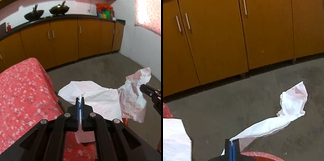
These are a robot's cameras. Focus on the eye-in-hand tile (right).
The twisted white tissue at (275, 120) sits 12.6 cm from the camera.
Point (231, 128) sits 86.8 cm from the camera.
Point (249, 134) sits 11.9 cm from the camera.
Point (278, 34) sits 120.3 cm from the camera.
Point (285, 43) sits 126.0 cm from the camera.
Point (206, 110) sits 102.0 cm from the camera.
